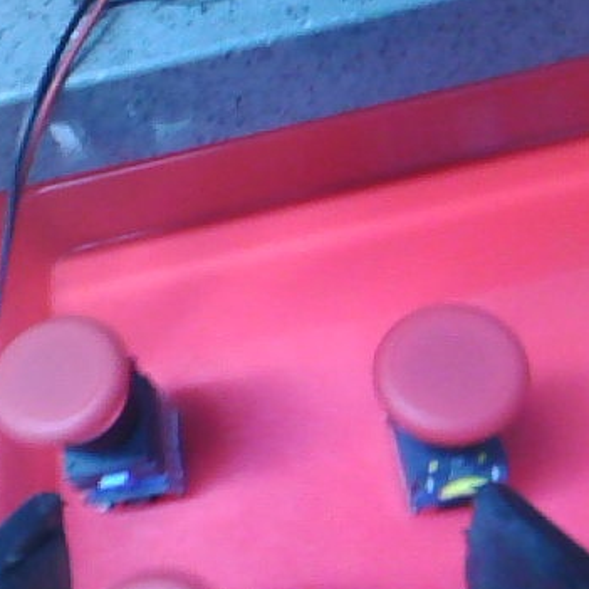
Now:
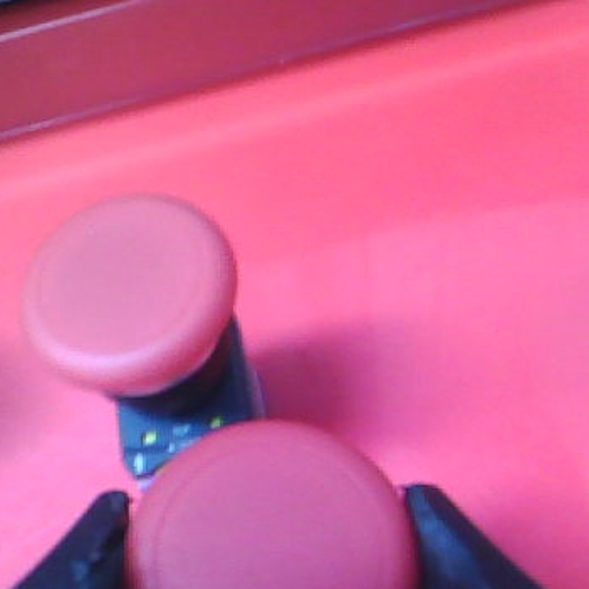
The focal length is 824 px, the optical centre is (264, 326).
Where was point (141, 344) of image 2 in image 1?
[468, 413]
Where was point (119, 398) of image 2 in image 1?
[435, 443]
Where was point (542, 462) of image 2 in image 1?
out of view
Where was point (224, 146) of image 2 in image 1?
[427, 224]
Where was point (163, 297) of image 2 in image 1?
[479, 380]
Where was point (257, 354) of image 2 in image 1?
hidden
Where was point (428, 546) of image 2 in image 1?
on the gripper
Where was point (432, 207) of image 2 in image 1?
out of view
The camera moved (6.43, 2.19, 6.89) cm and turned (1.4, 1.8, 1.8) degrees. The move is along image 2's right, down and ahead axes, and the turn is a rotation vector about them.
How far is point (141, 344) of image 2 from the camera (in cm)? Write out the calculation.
Match in image 1: (468, 413)
Lens distortion: small
Corrected for the turn = (468, 413) rotated by (-1.4, -1.8, -1.8) degrees = (444, 427)
Shift in x = 444 - 141 = 303 px
Pixels from centre = 444 - 264 = 180 px
Depth = (focal length × move right - pixels from centre × move ahead) / shift = (824 × 6.43 - 180 × 6.89) / 303 = (5298.32 - 1240.2) / 303 = 4058.12 / 303 = 13.4 cm
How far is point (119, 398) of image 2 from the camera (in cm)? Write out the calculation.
Match in image 1: (435, 443)
Lens distortion: small
Corrected for the turn = (435, 443) rotated by (-1.4, -1.8, -1.8) degrees = (413, 458)
Shift in x = 413 - 119 = 294 px
Pixels from centre = 413 - 264 = 149 px
Depth = (focal length × move right - pixels from centre × move ahead) / shift = (824 × 6.43 - 149 × 6.89) / 294 = (5298.32 - 1026.61) / 294 = 4271.71 / 294 = 14.5 cm
